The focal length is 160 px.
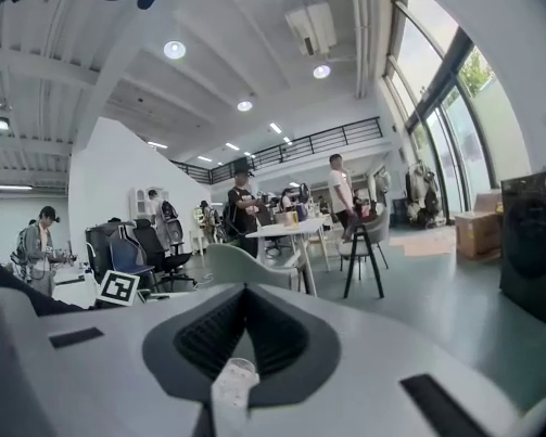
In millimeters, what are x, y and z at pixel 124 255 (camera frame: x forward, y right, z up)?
(1621, -1906, -536)

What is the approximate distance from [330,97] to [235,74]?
3.605 meters

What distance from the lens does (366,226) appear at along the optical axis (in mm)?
1714

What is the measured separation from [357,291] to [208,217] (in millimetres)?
3964

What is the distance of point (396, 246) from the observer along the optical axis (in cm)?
264.6

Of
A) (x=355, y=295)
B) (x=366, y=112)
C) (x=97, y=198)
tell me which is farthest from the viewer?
(x=366, y=112)

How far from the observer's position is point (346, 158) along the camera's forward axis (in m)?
5.214

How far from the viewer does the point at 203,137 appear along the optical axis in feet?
21.923

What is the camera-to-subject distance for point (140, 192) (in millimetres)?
2897

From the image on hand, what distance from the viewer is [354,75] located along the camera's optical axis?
13.721ft

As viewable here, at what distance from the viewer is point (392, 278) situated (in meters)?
1.643

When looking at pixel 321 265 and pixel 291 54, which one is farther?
pixel 291 54

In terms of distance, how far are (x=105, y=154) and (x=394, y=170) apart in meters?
7.888

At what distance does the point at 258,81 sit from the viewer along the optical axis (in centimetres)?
486.6

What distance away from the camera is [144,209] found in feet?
9.703

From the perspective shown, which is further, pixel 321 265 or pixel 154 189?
pixel 154 189

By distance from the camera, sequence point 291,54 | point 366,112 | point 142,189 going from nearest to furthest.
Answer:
1. point 142,189
2. point 291,54
3. point 366,112

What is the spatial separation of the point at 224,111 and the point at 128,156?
4.891 metres

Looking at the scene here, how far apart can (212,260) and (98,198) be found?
3219 mm

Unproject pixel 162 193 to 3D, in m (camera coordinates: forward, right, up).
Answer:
(3.444, -2.707, 0.579)

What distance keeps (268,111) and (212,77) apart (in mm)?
2524

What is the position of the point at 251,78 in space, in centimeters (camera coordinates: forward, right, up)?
(465.5, -63.7, 501.1)

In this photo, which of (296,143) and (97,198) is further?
(296,143)
